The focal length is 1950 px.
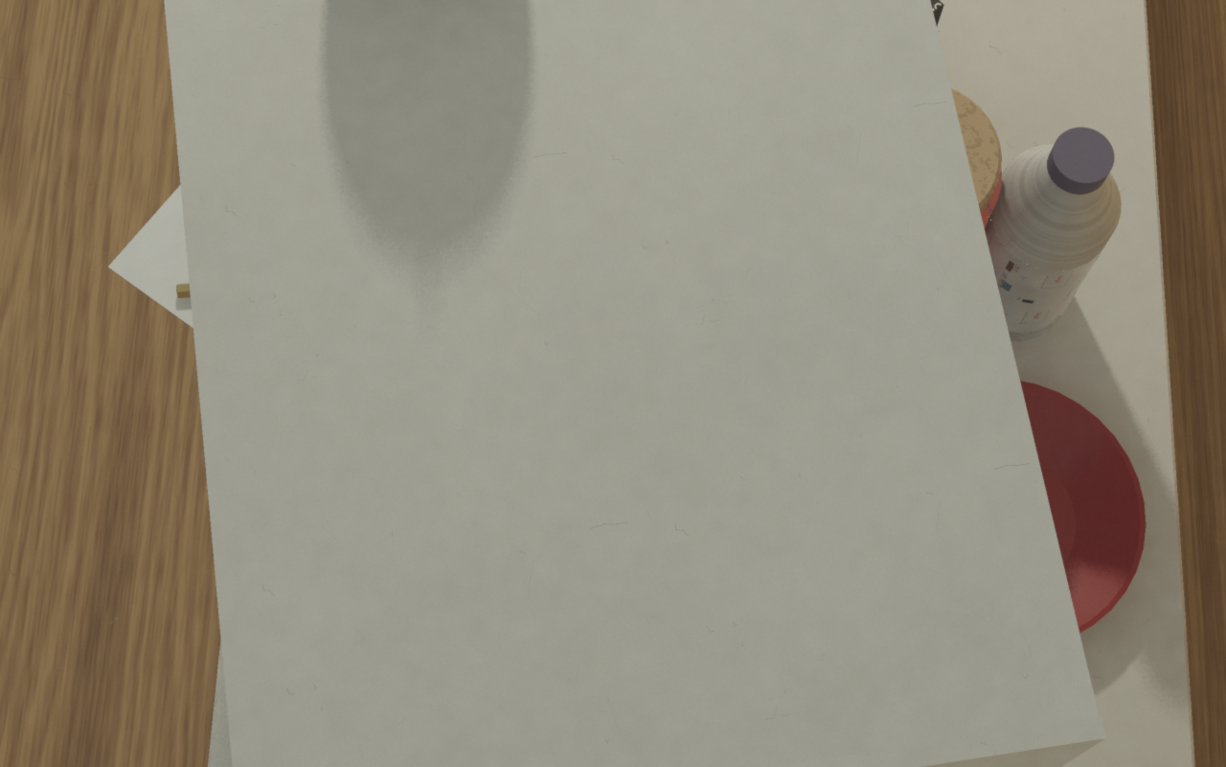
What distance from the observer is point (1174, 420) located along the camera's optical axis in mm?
1640

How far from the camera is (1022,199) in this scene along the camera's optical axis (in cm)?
97.8

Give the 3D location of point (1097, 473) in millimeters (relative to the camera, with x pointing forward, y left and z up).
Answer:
(1058, -262, -49)

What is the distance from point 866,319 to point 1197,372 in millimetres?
1015

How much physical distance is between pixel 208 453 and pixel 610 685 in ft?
0.488

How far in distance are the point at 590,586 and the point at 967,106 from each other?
45.5 centimetres

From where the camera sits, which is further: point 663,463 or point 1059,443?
point 1059,443

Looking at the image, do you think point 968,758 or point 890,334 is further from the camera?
point 890,334

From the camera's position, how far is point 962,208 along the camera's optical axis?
65.8cm

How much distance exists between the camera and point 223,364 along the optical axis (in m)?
0.636

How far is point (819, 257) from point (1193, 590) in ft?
3.356

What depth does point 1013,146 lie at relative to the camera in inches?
44.80

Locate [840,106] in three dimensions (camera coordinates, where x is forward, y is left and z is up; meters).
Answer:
(0.670, -0.078, 0.095)

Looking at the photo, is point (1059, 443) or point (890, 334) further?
point (1059, 443)

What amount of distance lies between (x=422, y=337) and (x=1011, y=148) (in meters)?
0.591

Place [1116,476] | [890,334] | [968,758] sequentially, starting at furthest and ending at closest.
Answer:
[1116,476] > [890,334] > [968,758]

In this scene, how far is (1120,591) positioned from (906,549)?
1.470 ft

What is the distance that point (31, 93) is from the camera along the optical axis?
1.835 meters

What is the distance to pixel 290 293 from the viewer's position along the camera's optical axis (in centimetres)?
64.4

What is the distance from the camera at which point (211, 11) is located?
679 millimetres

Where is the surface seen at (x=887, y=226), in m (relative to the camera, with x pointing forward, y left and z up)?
(0.655, -0.092, 0.053)

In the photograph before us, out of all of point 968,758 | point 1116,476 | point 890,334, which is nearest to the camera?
point 968,758

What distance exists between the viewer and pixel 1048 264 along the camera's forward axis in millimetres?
994
